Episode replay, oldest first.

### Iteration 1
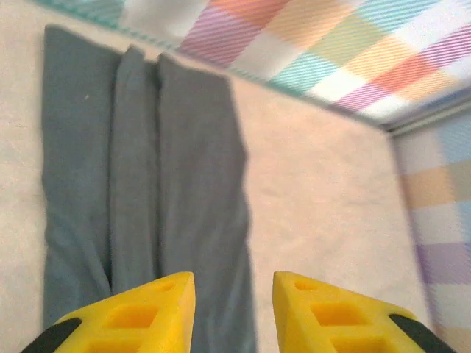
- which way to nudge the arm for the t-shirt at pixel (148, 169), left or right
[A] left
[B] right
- A
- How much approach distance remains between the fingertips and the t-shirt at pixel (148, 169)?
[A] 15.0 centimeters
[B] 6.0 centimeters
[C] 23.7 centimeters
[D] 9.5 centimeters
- C

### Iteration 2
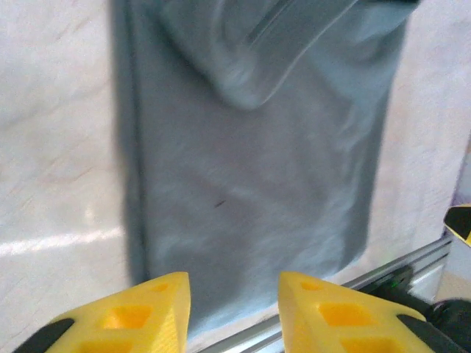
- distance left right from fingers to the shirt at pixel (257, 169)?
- Right by 1.8 centimeters

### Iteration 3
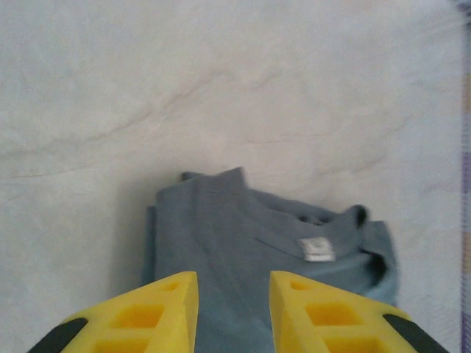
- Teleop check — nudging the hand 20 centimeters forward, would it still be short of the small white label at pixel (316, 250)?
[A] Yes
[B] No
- B
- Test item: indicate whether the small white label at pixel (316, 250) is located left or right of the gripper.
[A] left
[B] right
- B
